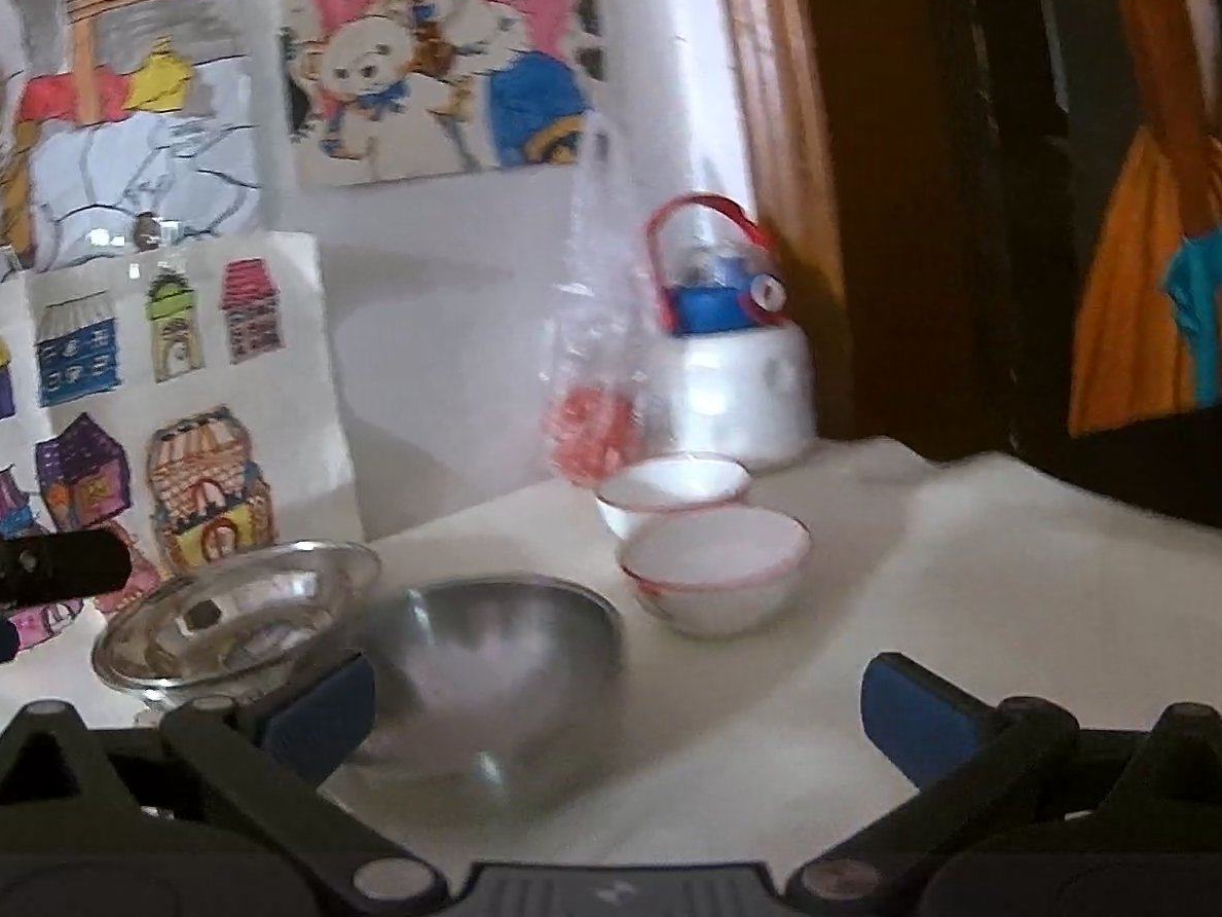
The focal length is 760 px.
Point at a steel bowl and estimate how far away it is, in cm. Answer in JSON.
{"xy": [229, 629], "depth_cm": 37.4}
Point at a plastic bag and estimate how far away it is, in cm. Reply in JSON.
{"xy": [606, 295], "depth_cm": 48.4}
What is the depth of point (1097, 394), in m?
0.731
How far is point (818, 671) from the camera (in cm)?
29.5
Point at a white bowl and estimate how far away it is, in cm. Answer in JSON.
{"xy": [726, 592], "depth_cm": 30.8}
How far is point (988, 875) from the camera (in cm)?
5.2
